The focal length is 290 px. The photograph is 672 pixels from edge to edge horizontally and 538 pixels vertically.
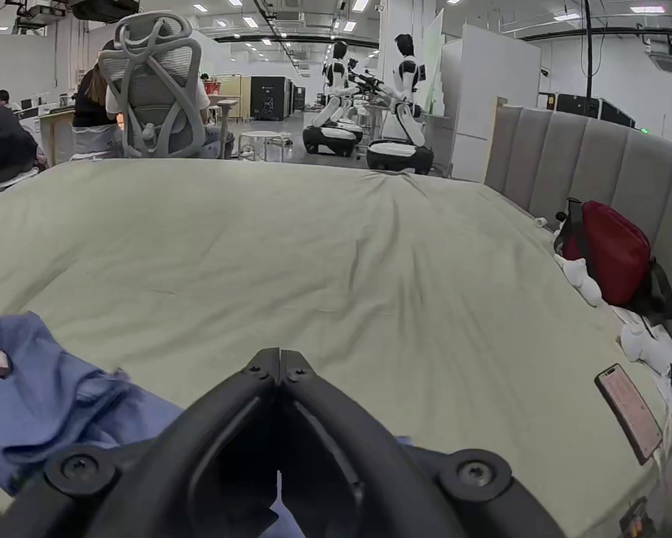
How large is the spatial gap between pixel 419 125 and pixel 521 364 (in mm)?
3023

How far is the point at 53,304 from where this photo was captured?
0.849 ft

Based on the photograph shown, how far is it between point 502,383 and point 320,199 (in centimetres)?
58.2

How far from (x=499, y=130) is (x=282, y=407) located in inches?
48.65

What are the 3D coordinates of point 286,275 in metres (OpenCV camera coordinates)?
(-0.073, 0.010, 0.421)

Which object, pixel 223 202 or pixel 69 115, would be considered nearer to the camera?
pixel 223 202

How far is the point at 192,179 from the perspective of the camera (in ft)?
2.52

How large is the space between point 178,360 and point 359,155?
373.1 cm

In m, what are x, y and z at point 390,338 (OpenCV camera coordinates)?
(0.067, 0.084, 0.342)

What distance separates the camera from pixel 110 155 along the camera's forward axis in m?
1.25

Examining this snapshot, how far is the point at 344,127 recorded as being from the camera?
379.3cm

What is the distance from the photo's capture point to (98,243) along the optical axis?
400 mm

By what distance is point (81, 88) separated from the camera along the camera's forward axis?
3.101 feet

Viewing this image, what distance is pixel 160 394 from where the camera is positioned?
0.724ft

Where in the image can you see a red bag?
(607, 253)

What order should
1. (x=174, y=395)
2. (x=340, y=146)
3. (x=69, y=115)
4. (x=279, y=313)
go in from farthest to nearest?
(x=340, y=146) → (x=69, y=115) → (x=279, y=313) → (x=174, y=395)

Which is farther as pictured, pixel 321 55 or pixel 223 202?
pixel 321 55

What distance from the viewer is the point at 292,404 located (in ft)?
0.27
